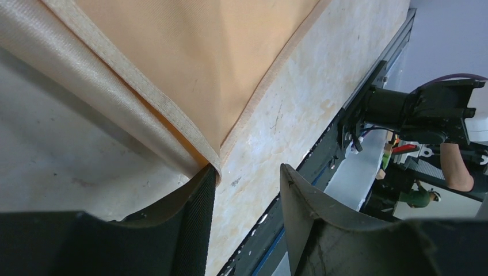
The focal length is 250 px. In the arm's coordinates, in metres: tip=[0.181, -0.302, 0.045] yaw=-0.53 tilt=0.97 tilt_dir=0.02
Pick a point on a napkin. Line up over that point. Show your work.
Napkin: pixel (196, 64)
Going straight down, the gripper lands at: (212, 155)
Offset right in the image ≈ -0.009 m
Offset up in the image ≈ 0.061 m
Image right, in the arm's axes = (cos(yaw), sin(yaw)) = (cos(-0.53), sin(-0.53)) = (0.863, -0.506)
Image up, in the arm's axes = (-sin(yaw), cos(yaw)) = (0.506, 0.863)
Move = offset right · image right + offset up · image up = -0.009 · (0.863, -0.506) + 0.061 · (0.506, 0.863) = (0.023, 0.057) m
Goal = tip + move = (0.181, -0.302) + (0.023, 0.057) = (0.204, -0.245) m
Length of the move = √(0.023² + 0.057²) = 0.061 m
Lined up to begin with (within 0.02 m)? 0.061 ≥ 0.02, so no
